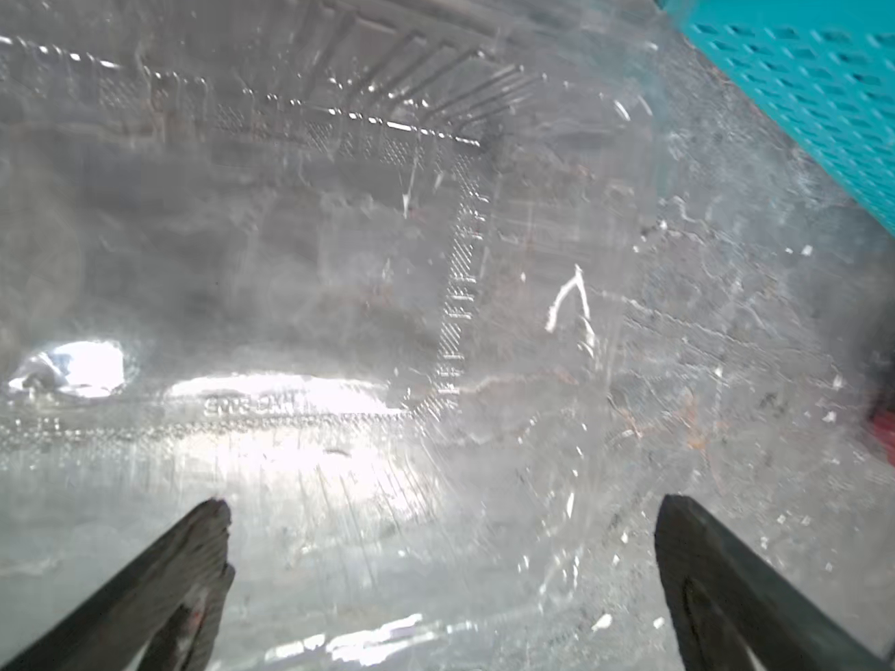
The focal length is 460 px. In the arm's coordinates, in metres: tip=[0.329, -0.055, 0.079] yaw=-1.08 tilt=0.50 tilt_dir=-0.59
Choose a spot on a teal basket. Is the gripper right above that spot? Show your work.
Teal basket: at (856, 93)
Going straight down, the gripper lands at: (360, 391)
Error right in the image ≈ 0.143 m
Error up in the image ≈ 0.087 m
Image right, in the arm's axes = (cos(yaw), sin(yaw)) = (cos(-1.08), sin(-1.08)) = (0.471, -0.882)
Image up, in the arm's axes = (-sin(yaw), cos(yaw)) = (0.882, 0.471)
Move = error right × image right + error up × image up = 0.143 × (0.471, -0.882) + 0.087 × (0.882, 0.471) = (0.144, -0.085) m
Target = tip + move = (0.329, -0.055) + (0.144, -0.085) = (0.473, -0.140) m
Length of the move = √(0.144² + (-0.085)²) = 0.167 m
Lined up (within 0.02 m)? 0.167 ≥ 0.02, so no
